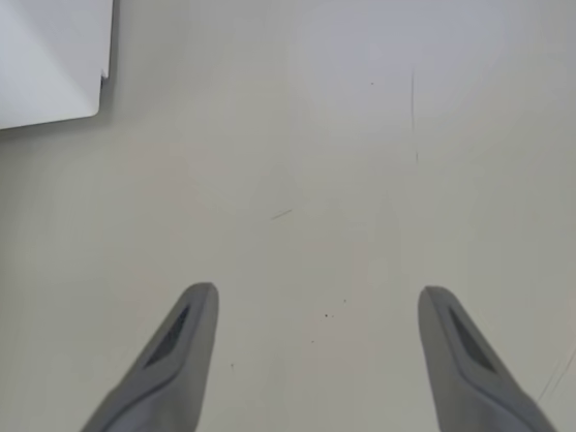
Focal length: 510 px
Estimate the camera's range to the point at column 12, row 311.
Answer: about 0.342 m
Estimate the camera's range to the point at column 2, row 422.
Answer: about 0.313 m
Estimate the camera's range to the point at column 466, row 30.
Answer: about 0.393 m
Estimate the camera's range to the point at column 100, row 164.
Answer: about 0.380 m
Estimate the camera's range to the point at column 326, row 7.
Answer: about 0.419 m
